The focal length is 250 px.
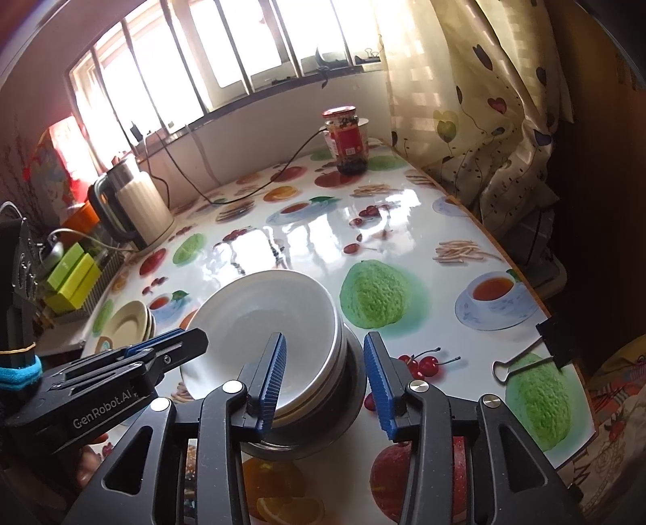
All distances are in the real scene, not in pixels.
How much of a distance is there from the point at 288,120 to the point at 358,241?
47.4cm

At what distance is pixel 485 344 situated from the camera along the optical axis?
0.577 feet

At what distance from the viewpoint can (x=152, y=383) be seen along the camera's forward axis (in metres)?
0.086

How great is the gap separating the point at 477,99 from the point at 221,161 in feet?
2.302

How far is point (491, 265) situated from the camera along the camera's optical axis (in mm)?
227

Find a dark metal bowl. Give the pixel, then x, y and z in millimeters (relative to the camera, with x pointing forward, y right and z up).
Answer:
(315, 428), at (133, -4, -96)

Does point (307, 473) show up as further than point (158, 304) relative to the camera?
No

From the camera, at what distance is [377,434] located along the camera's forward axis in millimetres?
155

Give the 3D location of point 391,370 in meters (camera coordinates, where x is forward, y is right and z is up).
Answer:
(0.085, 0.026, -0.036)

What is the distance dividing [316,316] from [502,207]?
1.678 ft

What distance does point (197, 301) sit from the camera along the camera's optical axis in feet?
1.055

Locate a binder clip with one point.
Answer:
(537, 347)

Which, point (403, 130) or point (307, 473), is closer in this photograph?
point (307, 473)

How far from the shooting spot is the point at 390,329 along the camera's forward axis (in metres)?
0.217

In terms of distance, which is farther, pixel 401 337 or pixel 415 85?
pixel 415 85

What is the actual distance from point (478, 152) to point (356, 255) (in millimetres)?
413

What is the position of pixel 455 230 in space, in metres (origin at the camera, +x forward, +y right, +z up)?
(0.279, 0.168, 0.055)

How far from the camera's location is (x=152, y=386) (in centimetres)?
8.4

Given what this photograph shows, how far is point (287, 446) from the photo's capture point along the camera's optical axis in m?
0.129
